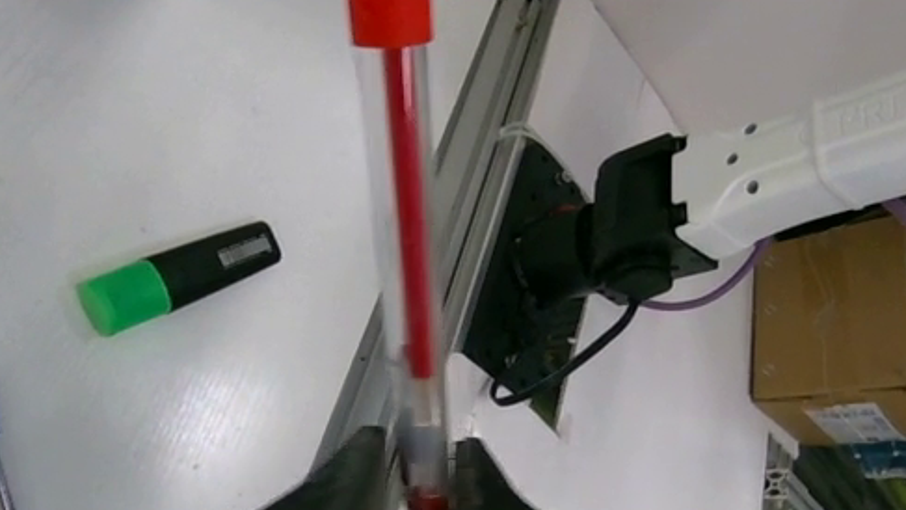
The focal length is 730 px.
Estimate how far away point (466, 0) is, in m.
0.55
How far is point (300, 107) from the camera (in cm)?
42.3
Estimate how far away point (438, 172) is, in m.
0.51
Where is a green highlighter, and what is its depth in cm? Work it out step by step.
Pixel: (153, 285)
Opposite edges: (169, 249), (190, 301)
Span in the image = √((190 - 169)² + (301 - 249)²) = 56 px
Real span ≈ 2.6 cm
Distance = focal length × real span / span in the image = 730 × 2.6 / 56 = 33.9 cm
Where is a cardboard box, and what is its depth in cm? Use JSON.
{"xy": [847, 369], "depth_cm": 75.4}
